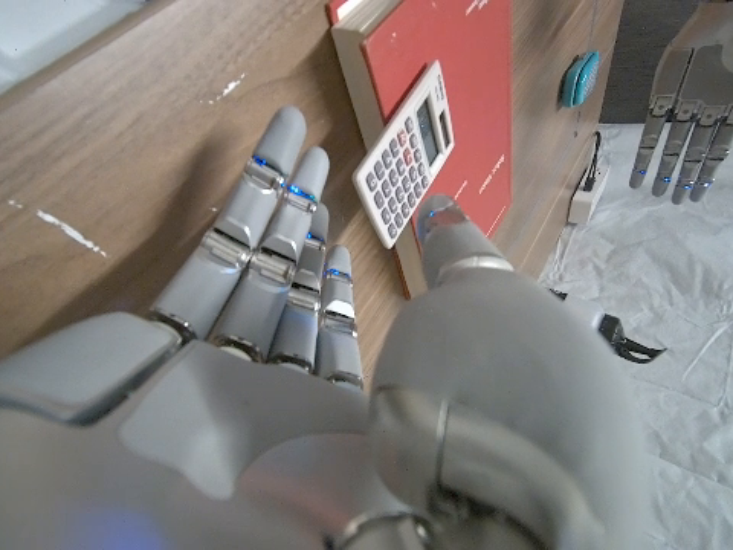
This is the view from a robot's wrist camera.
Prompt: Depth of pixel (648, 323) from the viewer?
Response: 718 millimeters.

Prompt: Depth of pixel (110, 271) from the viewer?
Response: 129 millimeters.

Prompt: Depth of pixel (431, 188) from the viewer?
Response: 237 millimeters.

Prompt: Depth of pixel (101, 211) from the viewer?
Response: 121 millimeters.

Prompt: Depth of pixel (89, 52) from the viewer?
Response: 108 millimeters.

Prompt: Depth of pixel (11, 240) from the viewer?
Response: 104 millimeters.

